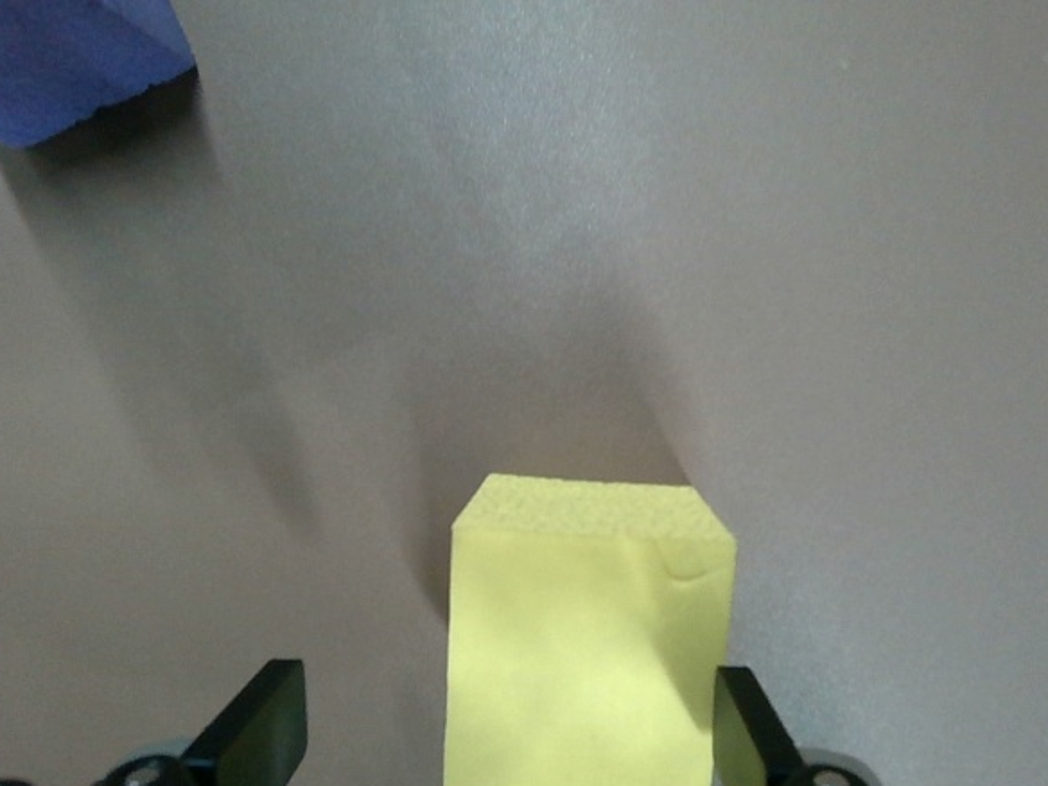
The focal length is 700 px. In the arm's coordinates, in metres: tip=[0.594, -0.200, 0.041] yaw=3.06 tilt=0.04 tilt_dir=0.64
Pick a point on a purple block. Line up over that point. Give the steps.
Purple block: pixel (56, 61)
Spot straight below the gripper: (511, 701)
Offset right in the picture ≈ -0.109 m
Offset up in the picture ≈ 0.156 m
Picture right, in the arm's axes = (cos(yaw), sin(yaw)) = (cos(3.06), sin(3.06)) = (-0.997, 0.082)
Picture up, in the arm's axes = (-sin(yaw), cos(yaw)) = (-0.082, -0.997)
Move = offset right × picture right + offset up × picture up = -0.109 × (-0.997, 0.082) + 0.156 × (-0.082, -0.997) = (0.096, -0.164) m
Goal = tip + move = (0.594, -0.200) + (0.096, -0.164) = (0.690, -0.364) m
Length of the move = √(0.096² + (-0.164)²) = 0.190 m
Lined up before the move (within 0.02 m)? 0.190 ≥ 0.02, so no
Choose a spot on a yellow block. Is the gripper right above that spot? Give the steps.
Yellow block: pixel (591, 593)
Spot straight below the gripper: (511, 701)
Offset right in the picture ≈ 0.018 m
Offset up in the picture ≈ 0.032 m
Picture right, in the arm's axes = (cos(yaw), sin(yaw)) = (cos(3.06), sin(3.06)) = (-0.997, 0.082)
Picture up, in the arm's axes = (-sin(yaw), cos(yaw)) = (-0.082, -0.997)
Move = offset right × picture right + offset up × picture up = 0.018 × (-0.997, 0.082) + 0.032 × (-0.082, -0.997) = (-0.021, -0.030) m
Goal = tip + move = (0.594, -0.200) + (-0.021, -0.030) = (0.573, -0.230) m
Length of the move = √((-0.021)² + (-0.030)²) = 0.037 m
Lined up (within 0.02 m)? 0.037 ≥ 0.02, so no
